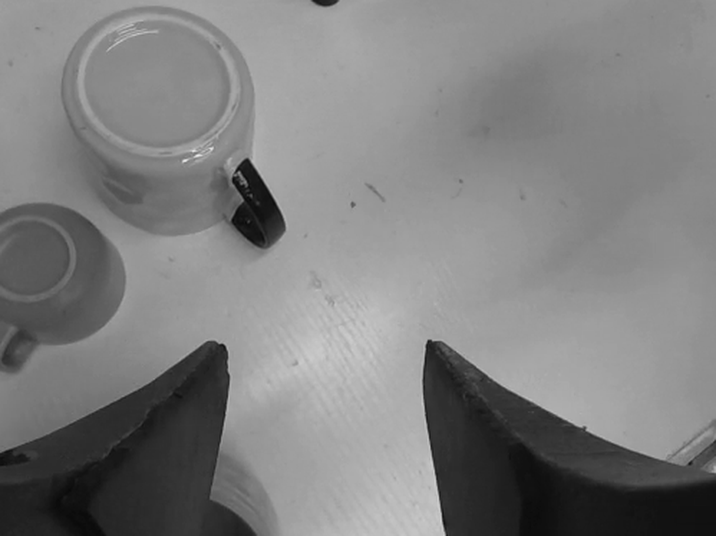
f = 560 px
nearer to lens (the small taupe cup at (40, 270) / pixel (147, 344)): The small taupe cup at (40, 270).
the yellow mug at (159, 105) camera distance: 24.1 cm.
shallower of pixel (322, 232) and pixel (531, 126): Pixel (322, 232).
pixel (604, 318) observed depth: 36.4 cm.
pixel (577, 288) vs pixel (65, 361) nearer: Pixel (65, 361).
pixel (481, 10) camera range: 39.4 cm.
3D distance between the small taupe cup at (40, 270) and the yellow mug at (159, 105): 9.0 cm.
